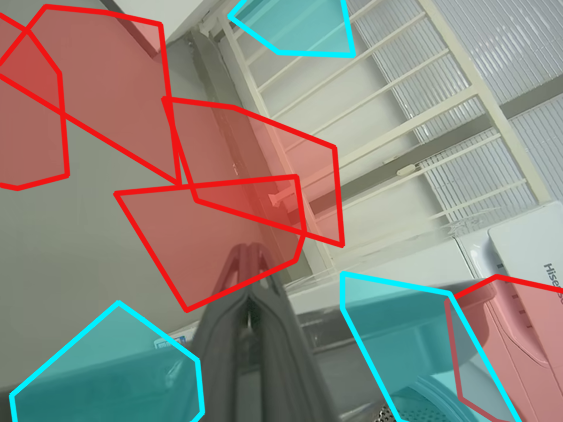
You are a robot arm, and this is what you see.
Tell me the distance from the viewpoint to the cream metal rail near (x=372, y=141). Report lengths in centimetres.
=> 113.7
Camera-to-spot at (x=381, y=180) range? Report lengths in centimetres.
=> 120.4
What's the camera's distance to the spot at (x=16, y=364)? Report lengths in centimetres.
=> 41.8
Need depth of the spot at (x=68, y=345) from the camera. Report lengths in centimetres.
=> 49.6
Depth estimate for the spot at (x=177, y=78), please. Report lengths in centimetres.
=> 115.8
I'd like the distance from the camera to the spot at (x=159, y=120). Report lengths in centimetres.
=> 96.5
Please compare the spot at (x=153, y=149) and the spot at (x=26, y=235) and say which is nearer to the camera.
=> spot at (x=26, y=235)
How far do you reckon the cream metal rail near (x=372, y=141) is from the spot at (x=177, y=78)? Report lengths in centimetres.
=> 81.9
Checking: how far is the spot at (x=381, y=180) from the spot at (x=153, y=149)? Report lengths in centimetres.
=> 87.3
